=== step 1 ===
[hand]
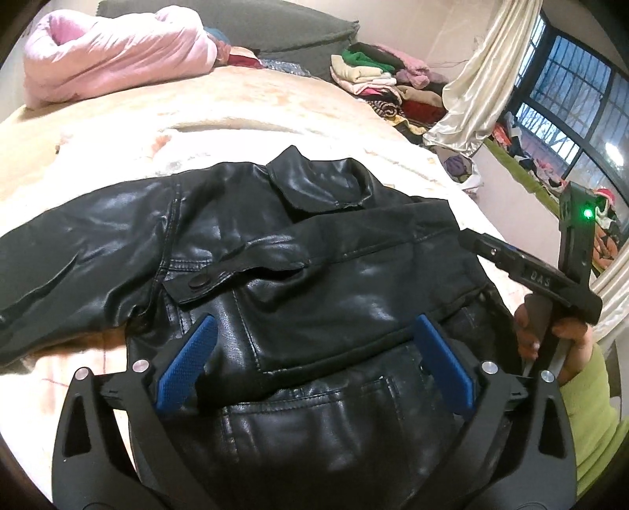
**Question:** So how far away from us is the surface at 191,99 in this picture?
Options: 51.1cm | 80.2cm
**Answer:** 51.1cm

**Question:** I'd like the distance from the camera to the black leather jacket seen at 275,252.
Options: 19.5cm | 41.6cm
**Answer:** 19.5cm

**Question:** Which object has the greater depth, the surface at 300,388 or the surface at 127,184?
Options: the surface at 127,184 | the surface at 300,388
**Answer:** the surface at 127,184

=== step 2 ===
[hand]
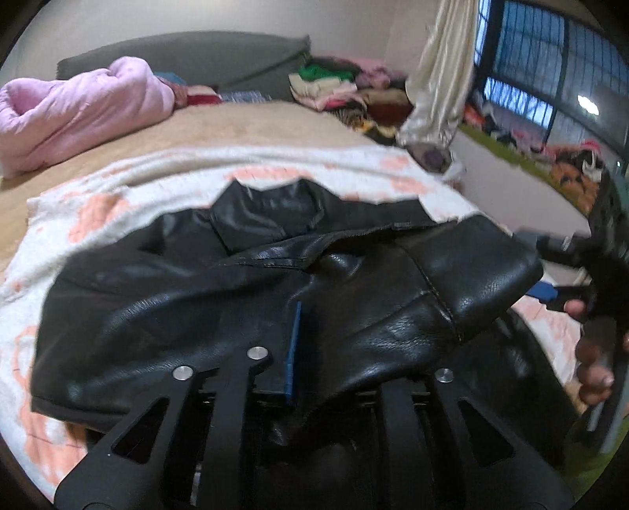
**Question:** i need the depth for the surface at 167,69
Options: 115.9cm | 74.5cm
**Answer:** 115.9cm

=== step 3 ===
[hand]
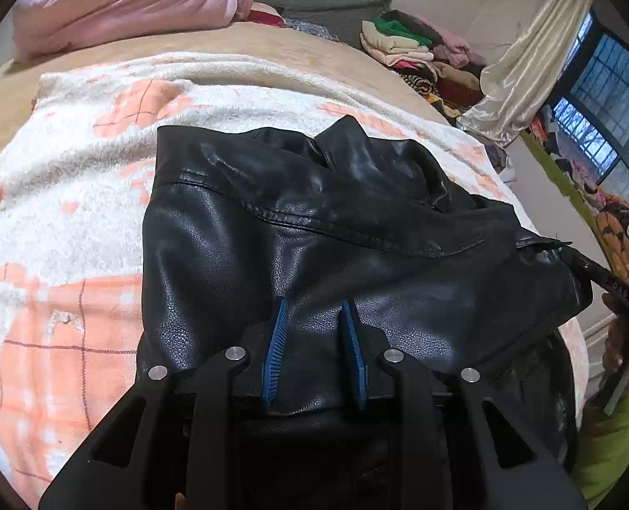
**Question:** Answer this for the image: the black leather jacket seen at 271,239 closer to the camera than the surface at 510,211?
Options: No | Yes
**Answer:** Yes

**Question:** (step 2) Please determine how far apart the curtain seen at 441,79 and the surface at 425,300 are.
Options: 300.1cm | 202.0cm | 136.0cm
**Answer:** 202.0cm

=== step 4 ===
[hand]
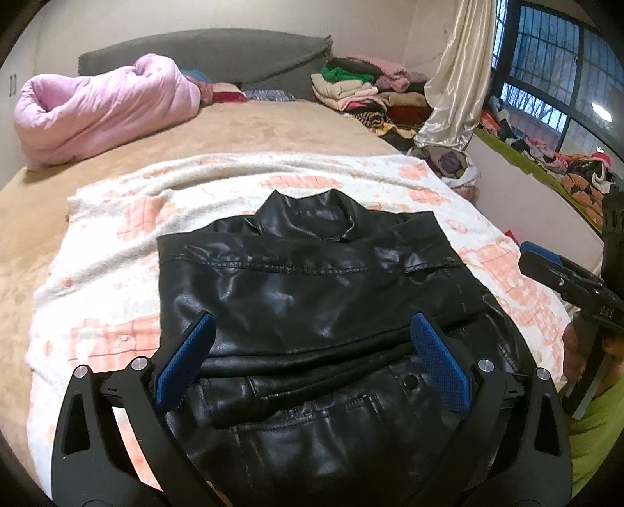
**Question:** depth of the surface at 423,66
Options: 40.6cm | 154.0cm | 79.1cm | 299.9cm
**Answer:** 154.0cm

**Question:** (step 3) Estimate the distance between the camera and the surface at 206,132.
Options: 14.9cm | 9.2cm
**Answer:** 14.9cm

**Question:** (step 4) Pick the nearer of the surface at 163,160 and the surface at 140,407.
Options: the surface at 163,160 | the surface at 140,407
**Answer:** the surface at 140,407

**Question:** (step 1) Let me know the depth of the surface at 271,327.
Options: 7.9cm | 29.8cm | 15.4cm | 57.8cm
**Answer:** 15.4cm

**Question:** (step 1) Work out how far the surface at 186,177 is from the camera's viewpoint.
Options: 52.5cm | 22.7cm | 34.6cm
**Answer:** 22.7cm

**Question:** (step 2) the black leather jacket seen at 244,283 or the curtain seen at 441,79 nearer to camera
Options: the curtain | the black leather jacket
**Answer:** the black leather jacket

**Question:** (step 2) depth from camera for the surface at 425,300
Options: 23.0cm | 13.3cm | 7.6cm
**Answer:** 7.6cm

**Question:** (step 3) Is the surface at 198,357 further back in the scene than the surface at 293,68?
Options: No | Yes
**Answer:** No

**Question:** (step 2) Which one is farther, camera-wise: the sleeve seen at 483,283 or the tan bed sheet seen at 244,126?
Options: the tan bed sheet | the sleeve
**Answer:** the tan bed sheet

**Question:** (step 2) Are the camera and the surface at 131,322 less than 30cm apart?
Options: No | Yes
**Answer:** Yes

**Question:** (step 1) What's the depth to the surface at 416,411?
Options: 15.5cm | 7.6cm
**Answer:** 15.5cm

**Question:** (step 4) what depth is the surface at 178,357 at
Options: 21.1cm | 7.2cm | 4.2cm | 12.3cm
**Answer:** 7.2cm

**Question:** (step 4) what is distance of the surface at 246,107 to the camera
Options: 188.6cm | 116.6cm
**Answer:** 116.6cm

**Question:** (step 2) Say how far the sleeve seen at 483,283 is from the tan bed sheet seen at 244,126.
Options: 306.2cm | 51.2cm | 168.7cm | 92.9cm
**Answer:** 92.9cm

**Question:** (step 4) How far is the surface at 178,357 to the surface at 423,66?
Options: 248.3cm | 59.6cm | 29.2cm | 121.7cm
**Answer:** 248.3cm

